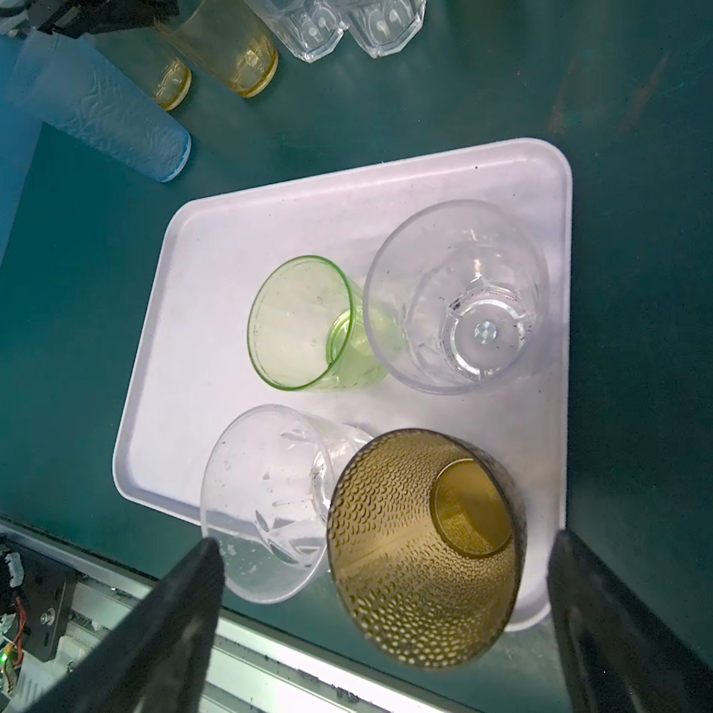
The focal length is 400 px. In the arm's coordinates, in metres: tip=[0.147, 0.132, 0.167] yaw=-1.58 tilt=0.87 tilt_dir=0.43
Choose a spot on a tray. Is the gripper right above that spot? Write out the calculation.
Tray: at (232, 236)
Going straight down, the gripper lands at: (494, 496)
Error right in the picture ≈ -0.228 m
Error up in the picture ≈ 0.212 m
Picture right, in the arm's axes = (cos(yaw), sin(yaw)) = (cos(-1.58), sin(-1.58)) = (-0.009, -1.000)
Picture up, in the arm's axes = (-sin(yaw), cos(yaw)) = (1.000, -0.009)
Move = error right × picture right + error up × picture up = -0.228 × (-0.009, -1.000) + 0.212 × (1.000, -0.009) = (0.214, 0.226) m
Goal = tip + move = (0.147, 0.132) + (0.214, 0.226) = (0.361, 0.358) m
Length of the move = √(0.214² + 0.226²) = 0.311 m
Lined up (within 0.02 m)? 0.311 ≥ 0.02, so no
